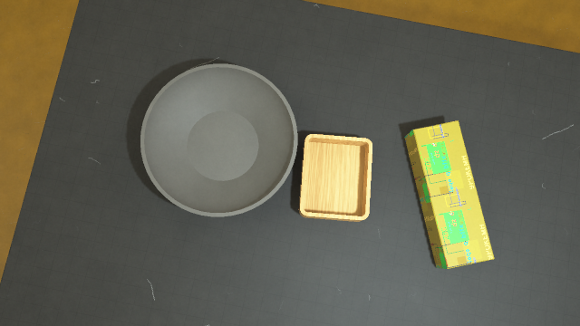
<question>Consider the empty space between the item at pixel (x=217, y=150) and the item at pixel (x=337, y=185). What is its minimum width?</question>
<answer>0.011 m.</answer>
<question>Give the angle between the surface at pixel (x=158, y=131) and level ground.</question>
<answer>46 deg.</answer>
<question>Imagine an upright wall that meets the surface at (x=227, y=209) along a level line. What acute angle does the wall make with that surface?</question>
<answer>35 deg.</answer>
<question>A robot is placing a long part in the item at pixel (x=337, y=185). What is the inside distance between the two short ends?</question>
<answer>0.071 m.</answer>
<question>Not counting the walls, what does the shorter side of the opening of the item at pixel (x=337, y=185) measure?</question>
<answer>0.058 m.</answer>
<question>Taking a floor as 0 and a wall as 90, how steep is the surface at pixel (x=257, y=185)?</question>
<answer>40 deg.</answer>
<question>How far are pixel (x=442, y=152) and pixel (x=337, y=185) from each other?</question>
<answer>0.103 m.</answer>
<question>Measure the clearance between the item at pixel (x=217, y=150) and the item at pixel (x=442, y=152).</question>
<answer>0.108 m.</answer>
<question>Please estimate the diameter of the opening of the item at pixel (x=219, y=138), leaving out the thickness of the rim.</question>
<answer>0.138 m.</answer>
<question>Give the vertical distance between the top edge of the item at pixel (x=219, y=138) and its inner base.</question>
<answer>0.032 m.</answer>
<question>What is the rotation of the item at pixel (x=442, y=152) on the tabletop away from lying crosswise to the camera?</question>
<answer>79 deg.</answer>
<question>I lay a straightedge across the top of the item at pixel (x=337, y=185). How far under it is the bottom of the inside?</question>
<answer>0.021 m.</answer>
